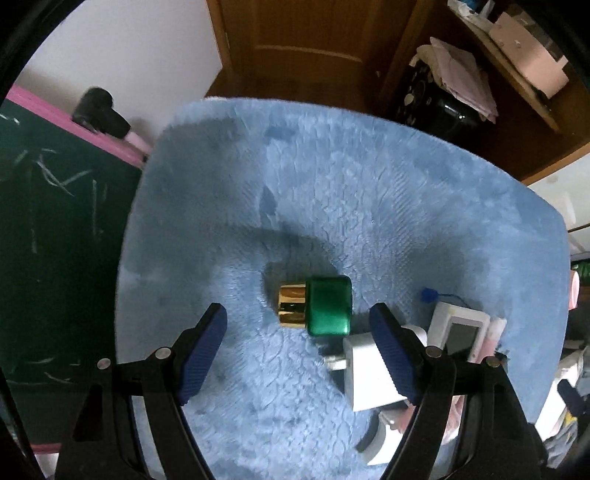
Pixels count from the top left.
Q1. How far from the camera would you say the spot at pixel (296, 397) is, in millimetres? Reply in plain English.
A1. Relative to the camera, the spot at pixel (296, 397) sits at a depth of 143 mm.

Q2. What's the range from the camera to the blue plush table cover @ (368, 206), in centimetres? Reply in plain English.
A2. From the viewpoint of this photo, the blue plush table cover @ (368, 206) is 16.7 cm away.

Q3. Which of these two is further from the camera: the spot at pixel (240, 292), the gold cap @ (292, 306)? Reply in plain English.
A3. Of the spot at pixel (240, 292) and the gold cap @ (292, 306), the more distant from the viewpoint is the spot at pixel (240, 292).

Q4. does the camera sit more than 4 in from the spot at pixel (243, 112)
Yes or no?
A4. Yes.

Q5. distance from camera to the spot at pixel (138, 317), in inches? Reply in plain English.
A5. The spot at pixel (138, 317) appears at a camera distance of 5.8 in.

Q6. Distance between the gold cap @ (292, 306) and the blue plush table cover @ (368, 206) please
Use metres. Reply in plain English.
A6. From the gold cap @ (292, 306) to the blue plush table cover @ (368, 206) it is 0.094 m.

